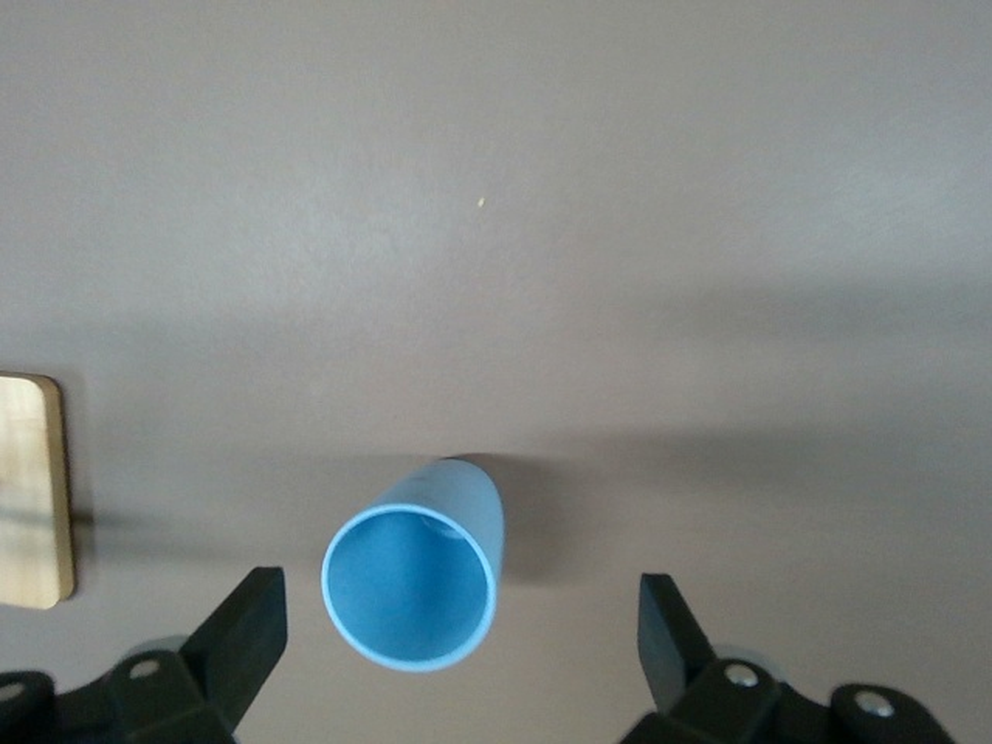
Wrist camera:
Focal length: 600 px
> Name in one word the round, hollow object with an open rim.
Cup
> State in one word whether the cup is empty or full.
Empty
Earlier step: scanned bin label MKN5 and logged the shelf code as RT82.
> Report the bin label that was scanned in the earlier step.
The scanned bin label was MKN5.
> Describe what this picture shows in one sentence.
A light-blue cup stands on a plain grey surface between two black gripper fingers, with the edge of a pale wooden board at the left.
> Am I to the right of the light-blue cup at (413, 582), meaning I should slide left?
yes
